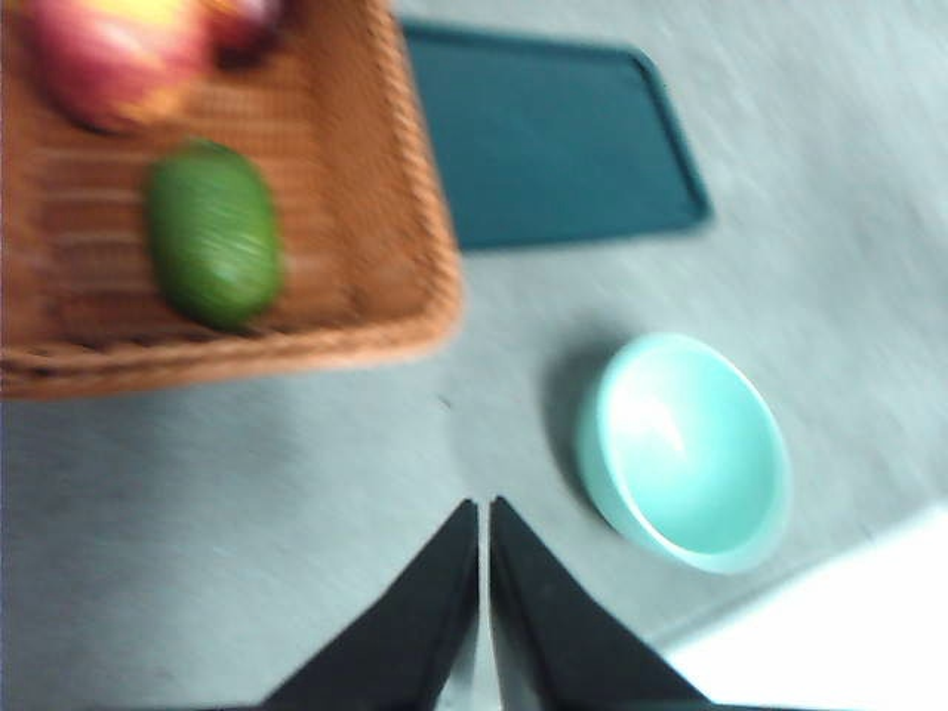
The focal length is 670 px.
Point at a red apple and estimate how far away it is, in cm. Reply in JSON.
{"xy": [123, 62], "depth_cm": 27.1}
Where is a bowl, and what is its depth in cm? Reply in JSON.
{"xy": [679, 440], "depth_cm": 41.5}
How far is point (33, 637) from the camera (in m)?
0.246
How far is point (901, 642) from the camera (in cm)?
44.6
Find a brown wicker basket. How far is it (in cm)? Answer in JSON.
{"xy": [328, 117], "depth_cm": 36.2}
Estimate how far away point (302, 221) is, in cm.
34.8
